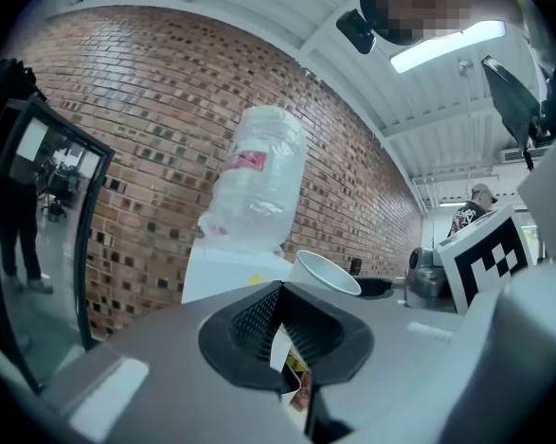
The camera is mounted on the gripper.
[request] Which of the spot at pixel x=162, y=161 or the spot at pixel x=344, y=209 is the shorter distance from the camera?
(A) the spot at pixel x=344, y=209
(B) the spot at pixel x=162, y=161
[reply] (B)
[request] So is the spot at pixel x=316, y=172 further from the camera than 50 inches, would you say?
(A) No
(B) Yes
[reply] (A)
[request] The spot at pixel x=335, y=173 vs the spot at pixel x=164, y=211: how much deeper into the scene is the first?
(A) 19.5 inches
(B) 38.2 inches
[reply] (A)
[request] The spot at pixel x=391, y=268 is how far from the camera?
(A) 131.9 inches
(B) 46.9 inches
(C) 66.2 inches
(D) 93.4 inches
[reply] (C)
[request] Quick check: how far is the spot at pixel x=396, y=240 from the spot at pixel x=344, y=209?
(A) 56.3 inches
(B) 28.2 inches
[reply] (A)
